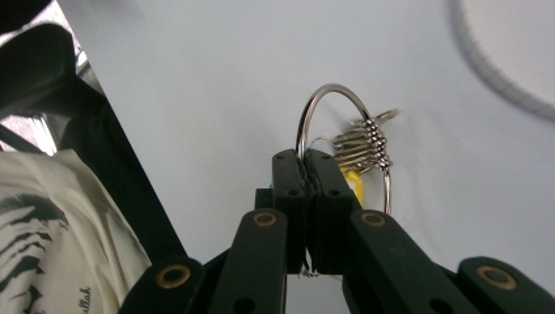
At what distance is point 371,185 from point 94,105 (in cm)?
47.8

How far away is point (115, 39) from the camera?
271 millimetres

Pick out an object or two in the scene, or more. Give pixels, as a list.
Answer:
- silver metal key ring [333, 88]

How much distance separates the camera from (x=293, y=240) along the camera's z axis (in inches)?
3.16

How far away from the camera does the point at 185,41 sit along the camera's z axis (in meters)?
0.244

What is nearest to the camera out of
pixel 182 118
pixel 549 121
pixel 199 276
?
pixel 199 276

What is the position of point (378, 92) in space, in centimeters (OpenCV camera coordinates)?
(6.8, -4.3, 19.0)

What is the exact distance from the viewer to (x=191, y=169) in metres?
0.234

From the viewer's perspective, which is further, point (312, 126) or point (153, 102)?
point (153, 102)

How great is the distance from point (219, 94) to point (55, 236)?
0.257 m

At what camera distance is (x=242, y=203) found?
8.54 inches

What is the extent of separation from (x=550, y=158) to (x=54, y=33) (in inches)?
20.39

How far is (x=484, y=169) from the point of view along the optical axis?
16.7cm

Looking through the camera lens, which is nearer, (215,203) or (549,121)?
(549,121)

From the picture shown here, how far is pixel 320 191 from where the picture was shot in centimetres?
8.4

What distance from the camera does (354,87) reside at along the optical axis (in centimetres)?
19.5

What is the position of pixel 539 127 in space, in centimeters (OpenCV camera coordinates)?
(14.9, -1.6, 16.0)
